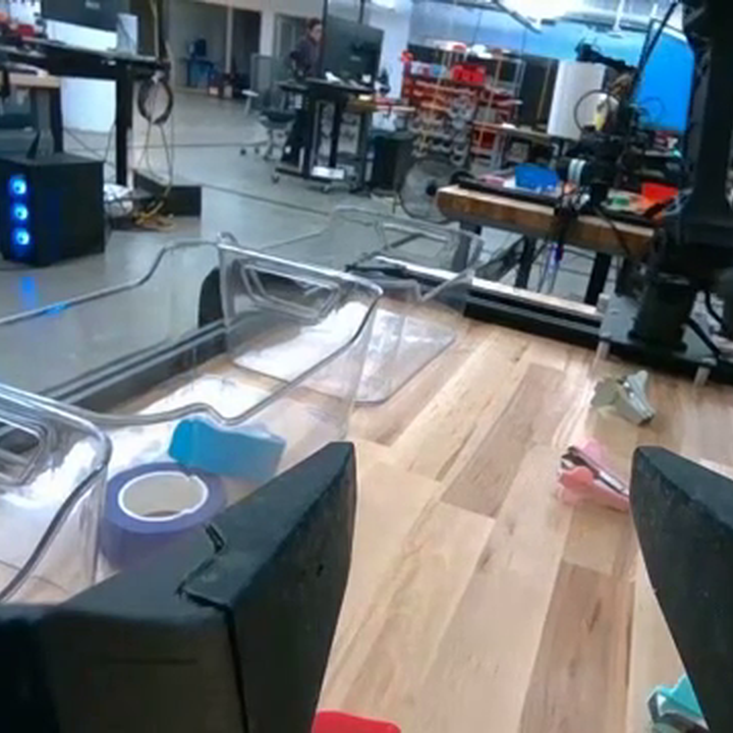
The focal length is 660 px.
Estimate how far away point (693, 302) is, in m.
0.712
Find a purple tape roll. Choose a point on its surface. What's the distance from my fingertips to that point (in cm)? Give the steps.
Where the fingertips would meet: at (500, 487), depth ~ 11.0 cm
Purple tape roll: at (163, 499), depth ~ 33.4 cm
Forward = object depth - fingertip depth = 33.4 - 11.0 = 22.4 cm
Right of the fingertips ~ -15.0 cm
Down from the fingertips ~ 4.6 cm
Straight-line distance = sqrt(forward**2 + right**2 + down**2) = sqrt(22.4**2 + (-15.0)**2 + 4.6**2) = 27.3 cm
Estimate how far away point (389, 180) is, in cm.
466.4
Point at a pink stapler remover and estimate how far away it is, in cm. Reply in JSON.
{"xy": [589, 485], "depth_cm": 45.7}
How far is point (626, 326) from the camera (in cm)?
77.2
